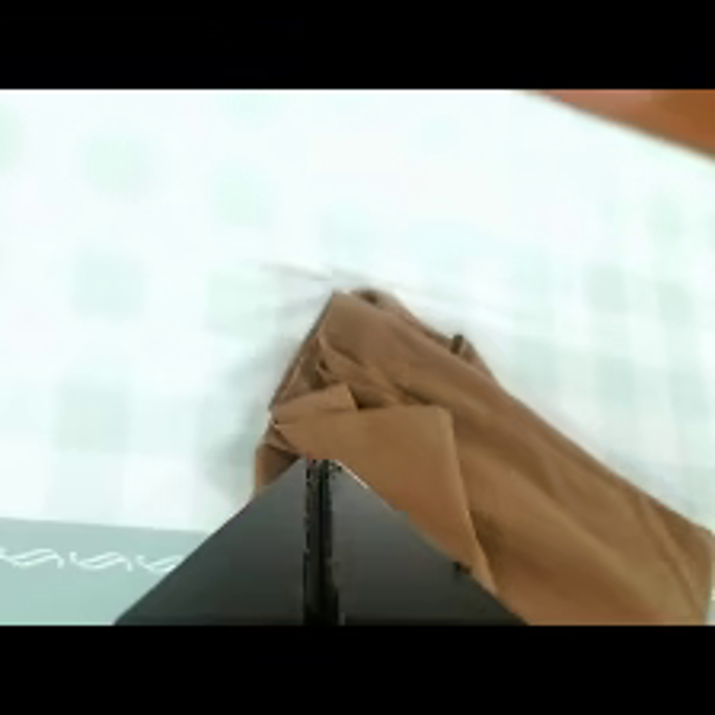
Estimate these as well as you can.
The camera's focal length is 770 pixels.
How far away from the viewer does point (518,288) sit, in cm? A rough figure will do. 57 centimetres
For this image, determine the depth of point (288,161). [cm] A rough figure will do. 52 centimetres
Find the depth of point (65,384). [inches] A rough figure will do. 17 inches
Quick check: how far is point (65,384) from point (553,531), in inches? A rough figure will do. 12 inches
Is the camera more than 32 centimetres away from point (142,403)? yep
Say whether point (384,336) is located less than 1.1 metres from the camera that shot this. yep
